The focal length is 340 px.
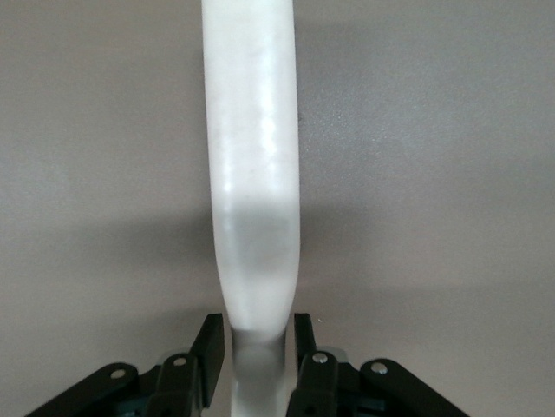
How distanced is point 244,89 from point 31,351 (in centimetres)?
21.0

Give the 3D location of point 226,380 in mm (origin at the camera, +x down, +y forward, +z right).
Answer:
(103, 201, -32)

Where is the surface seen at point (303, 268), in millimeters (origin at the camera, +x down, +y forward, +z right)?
(33, 190, 14)

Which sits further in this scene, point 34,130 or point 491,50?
point 34,130

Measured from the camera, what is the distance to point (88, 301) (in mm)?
202

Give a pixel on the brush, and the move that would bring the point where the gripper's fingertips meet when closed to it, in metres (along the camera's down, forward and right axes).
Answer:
[251,175], offset (-0.073, -0.034, 0.000)

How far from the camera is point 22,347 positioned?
0.207 m

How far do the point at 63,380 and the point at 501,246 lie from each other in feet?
0.892

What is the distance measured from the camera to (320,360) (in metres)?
0.115

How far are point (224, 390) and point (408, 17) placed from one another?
0.233m

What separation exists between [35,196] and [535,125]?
282 mm

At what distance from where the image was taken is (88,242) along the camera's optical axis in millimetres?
198

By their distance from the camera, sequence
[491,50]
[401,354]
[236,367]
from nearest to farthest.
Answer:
1. [236,367]
2. [491,50]
3. [401,354]

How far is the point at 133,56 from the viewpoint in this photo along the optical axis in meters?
0.185

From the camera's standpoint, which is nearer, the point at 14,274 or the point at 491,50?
the point at 491,50

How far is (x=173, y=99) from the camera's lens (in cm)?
18.6

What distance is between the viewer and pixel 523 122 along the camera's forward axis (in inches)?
6.84

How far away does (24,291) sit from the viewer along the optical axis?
0.669 ft
